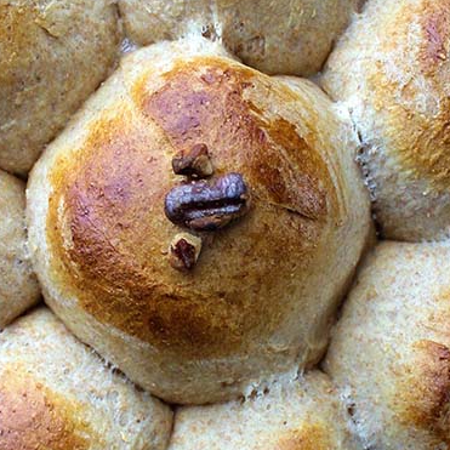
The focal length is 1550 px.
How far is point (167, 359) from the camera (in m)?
0.372
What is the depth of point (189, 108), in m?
0.361
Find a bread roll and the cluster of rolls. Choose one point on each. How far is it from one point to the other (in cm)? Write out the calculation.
Bread roll: pixel (188, 261), depth ≈ 35.5 cm
Cluster of rolls: pixel (192, 225), depth ≈ 35.4 cm
Offset across the image ≈ 0.8 cm
Depth offset = 35.5 - 35.4 = 0.1 cm
Distance = sqrt(offset across the image^2 + depth offset^2) = sqrt(0.8^2 + 0.1^2) = 0.8 cm
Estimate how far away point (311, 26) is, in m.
0.388
